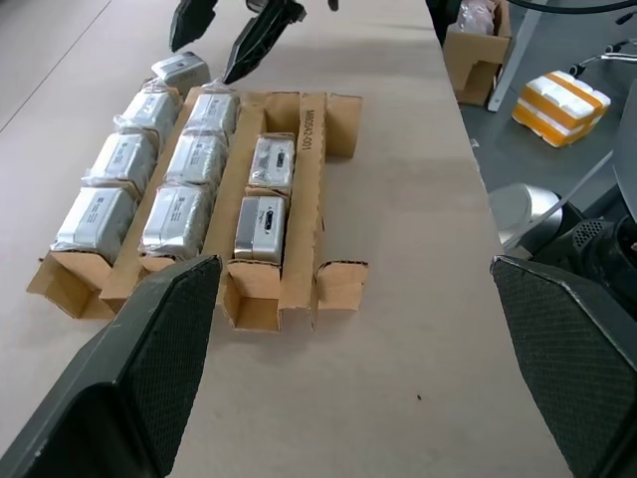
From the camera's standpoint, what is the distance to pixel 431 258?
248mm

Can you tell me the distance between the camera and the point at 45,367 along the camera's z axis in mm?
198

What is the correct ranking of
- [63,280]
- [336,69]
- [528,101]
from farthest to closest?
[528,101]
[336,69]
[63,280]

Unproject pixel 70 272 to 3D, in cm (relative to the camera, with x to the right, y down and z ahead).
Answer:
(-13.4, 1.6, 20.9)

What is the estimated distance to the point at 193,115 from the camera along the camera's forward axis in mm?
256

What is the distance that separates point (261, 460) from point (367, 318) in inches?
3.50

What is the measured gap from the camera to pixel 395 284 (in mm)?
235

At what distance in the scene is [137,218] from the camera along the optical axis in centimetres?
22.1

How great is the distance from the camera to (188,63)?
31.2cm

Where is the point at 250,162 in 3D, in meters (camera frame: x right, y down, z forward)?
(-0.043, -0.050, 0.246)

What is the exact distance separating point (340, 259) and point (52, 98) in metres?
0.297

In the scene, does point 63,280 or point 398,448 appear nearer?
point 398,448

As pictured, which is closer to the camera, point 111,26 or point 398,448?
point 398,448

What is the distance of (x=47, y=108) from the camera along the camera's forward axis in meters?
0.329

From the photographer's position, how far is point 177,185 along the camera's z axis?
0.715ft

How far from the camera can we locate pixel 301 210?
0.728 ft

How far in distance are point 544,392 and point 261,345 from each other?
15.4 cm

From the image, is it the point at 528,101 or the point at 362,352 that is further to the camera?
the point at 528,101

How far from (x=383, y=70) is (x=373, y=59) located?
0.022m

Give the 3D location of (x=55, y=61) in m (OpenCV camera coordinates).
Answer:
(-0.254, -0.174, 0.371)

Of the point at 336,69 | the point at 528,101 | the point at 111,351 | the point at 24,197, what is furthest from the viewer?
the point at 528,101

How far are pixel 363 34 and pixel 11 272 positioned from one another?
0.387 meters
